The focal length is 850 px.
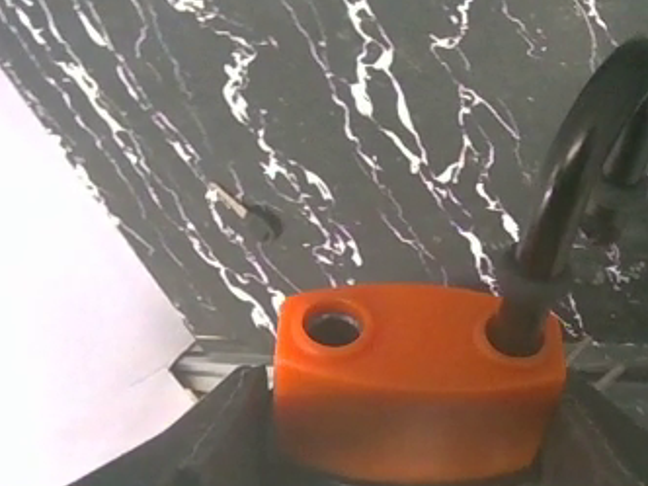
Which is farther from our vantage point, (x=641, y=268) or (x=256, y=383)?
(x=641, y=268)

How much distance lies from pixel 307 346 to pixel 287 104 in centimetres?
41.8

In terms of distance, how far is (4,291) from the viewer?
2.547 ft

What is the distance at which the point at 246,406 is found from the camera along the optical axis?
0.401ft

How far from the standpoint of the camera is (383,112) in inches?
19.09

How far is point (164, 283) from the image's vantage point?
790mm

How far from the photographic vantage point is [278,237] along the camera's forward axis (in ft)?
2.068

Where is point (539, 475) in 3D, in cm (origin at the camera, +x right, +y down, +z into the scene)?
(3.4, 3.6, 12.8)

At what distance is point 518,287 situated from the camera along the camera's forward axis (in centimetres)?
12.7

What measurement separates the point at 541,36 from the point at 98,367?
1.903ft

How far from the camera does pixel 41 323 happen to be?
0.797m

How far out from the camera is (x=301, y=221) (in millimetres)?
601

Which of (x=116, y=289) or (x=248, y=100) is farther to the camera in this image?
(x=116, y=289)

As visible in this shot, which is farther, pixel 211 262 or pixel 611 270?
pixel 211 262

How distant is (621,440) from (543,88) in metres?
0.333

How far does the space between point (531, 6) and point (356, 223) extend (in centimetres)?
21.7

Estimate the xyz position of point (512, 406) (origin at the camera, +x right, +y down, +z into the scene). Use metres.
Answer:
(0.029, 0.025, 0.128)

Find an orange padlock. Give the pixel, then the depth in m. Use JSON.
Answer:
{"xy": [418, 379], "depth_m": 0.127}
